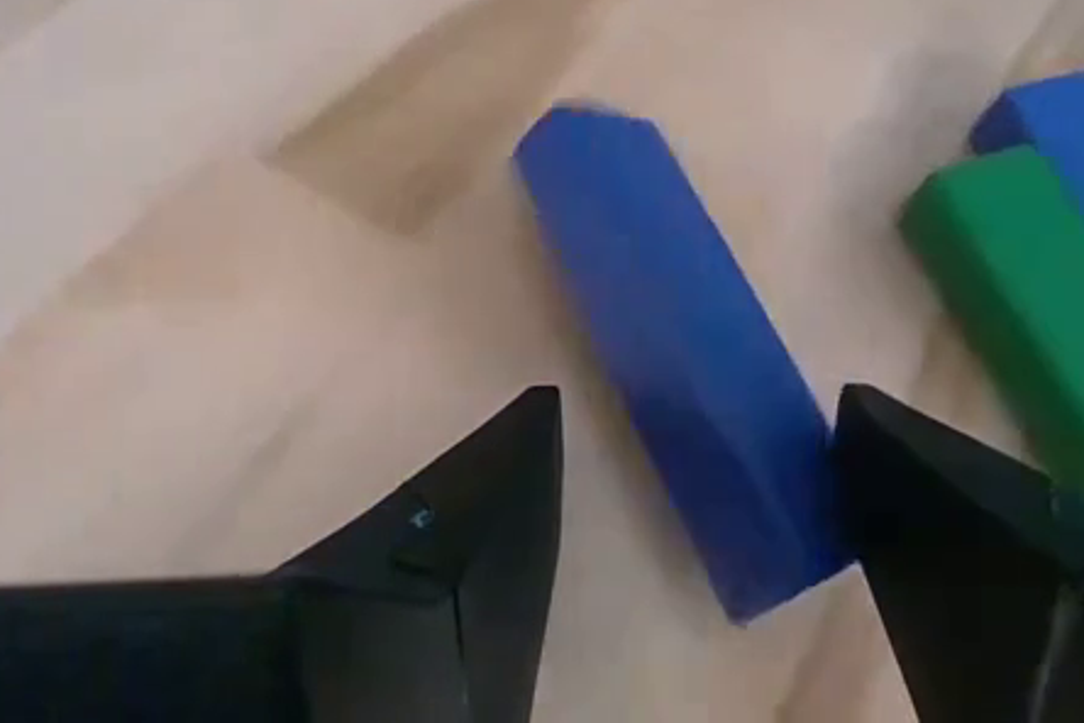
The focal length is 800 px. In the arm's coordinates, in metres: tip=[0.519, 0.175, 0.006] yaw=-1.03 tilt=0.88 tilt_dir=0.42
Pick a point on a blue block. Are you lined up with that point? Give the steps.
Blue block: pixel (679, 394)
Spot straight below the gripper: (721, 418)
Error right in the picture ≈ -0.008 m
Error up in the picture ≈ 0.001 m
Picture right, in the arm's axes = (cos(yaw), sin(yaw)) = (cos(-1.03), sin(-1.03)) = (0.515, -0.857)
Picture up, in the arm's axes = (-sin(yaw), cos(yaw)) = (0.857, 0.515)
Move = error right × picture right + error up × picture up = -0.008 × (0.515, -0.857) + 0.001 × (0.857, 0.515) = (-0.003, 0.007) m
Goal = tip + move = (0.519, 0.175) + (-0.003, 0.007) = (0.516, 0.182) m
Length of the move = √((-0.003)² + 0.007²) = 0.008 m
Lined up (within 0.02 m)? 0.008 < 0.02, so yes
